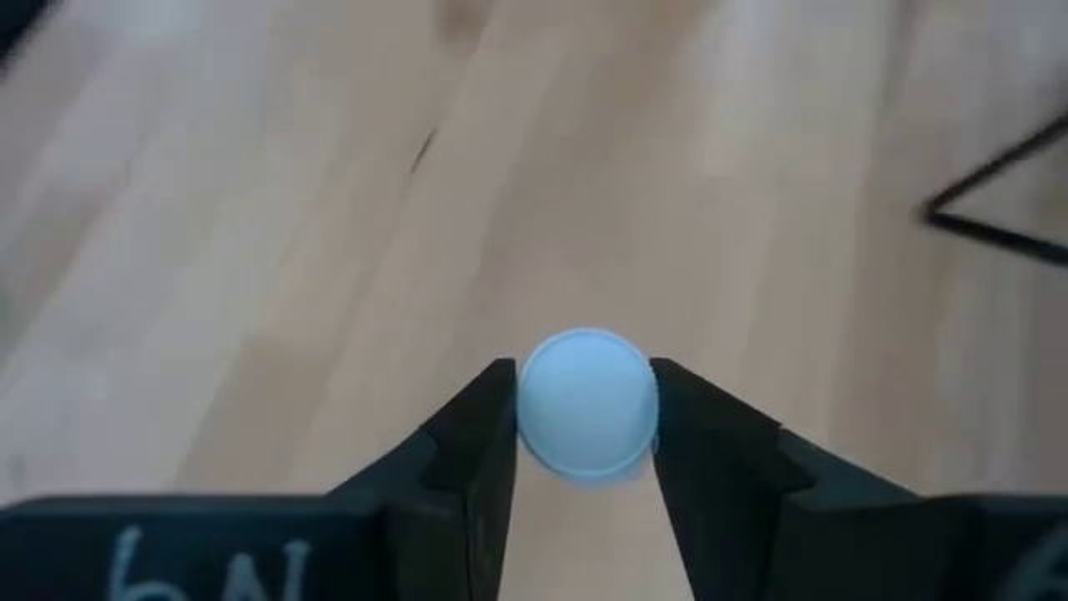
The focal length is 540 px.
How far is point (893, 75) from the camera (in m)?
0.332
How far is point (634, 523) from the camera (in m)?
0.244
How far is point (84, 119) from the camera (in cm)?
28.9
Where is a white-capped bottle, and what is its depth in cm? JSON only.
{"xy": [586, 403], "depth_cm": 9.5}
